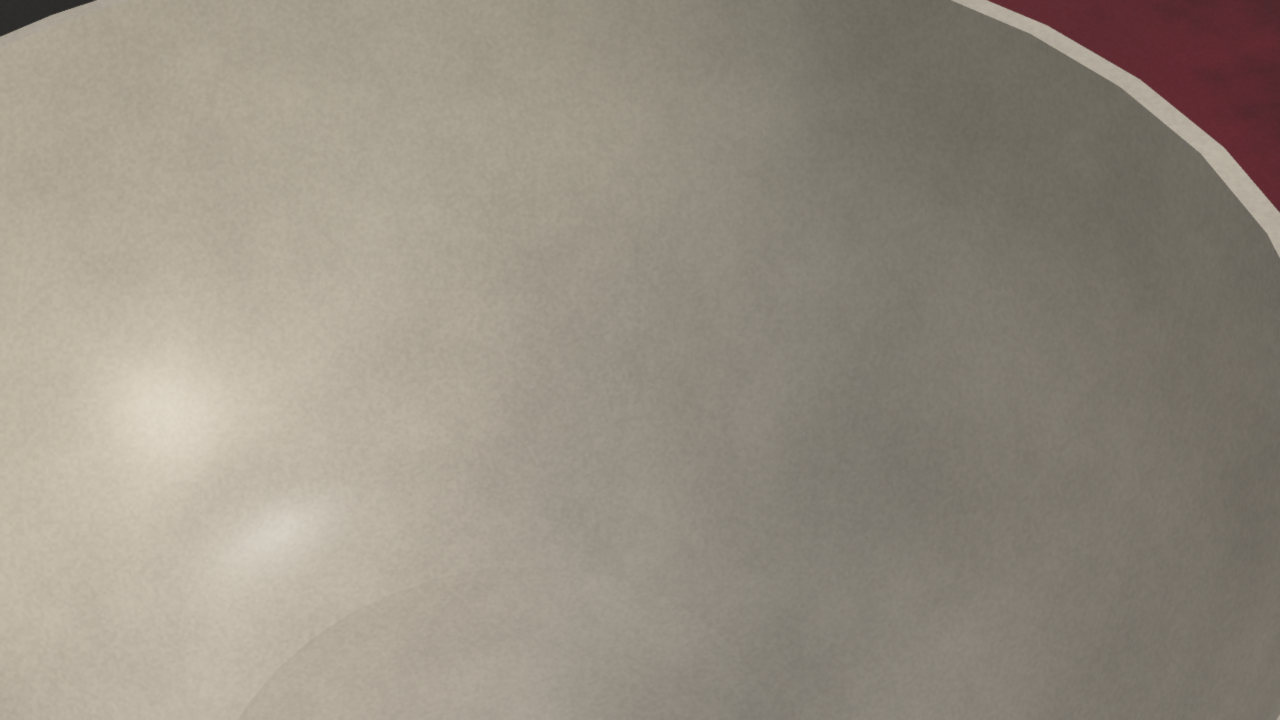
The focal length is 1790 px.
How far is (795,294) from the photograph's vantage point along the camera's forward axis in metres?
0.262

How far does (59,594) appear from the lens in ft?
0.808

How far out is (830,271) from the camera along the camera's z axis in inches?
10.18

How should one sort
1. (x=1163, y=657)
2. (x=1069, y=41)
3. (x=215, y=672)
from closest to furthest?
(x=1163, y=657) < (x=1069, y=41) < (x=215, y=672)

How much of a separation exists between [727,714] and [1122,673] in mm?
58

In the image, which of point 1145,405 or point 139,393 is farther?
point 139,393

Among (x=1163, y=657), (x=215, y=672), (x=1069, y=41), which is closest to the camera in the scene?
(x=1163, y=657)

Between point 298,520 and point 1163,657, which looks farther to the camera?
point 298,520

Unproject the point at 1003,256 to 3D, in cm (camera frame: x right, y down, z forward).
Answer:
(4.9, -1.4, 23.8)

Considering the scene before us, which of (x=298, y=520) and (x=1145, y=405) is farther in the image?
(x=298, y=520)

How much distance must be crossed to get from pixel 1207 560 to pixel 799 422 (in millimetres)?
76

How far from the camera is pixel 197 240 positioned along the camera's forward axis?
0.868 ft

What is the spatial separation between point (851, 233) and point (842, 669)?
0.203 ft

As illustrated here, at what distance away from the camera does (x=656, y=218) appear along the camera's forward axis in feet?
0.884

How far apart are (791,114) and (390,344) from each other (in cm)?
7.1

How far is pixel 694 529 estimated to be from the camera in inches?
10.34

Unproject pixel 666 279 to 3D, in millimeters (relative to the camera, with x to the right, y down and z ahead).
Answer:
(4, -12, 270)

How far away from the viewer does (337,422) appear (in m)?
0.271

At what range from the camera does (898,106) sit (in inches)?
9.70

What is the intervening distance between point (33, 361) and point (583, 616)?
3.37 inches

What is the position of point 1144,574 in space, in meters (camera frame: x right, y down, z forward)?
(0.059, 0.025, 0.208)

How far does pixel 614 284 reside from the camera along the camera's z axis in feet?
0.895
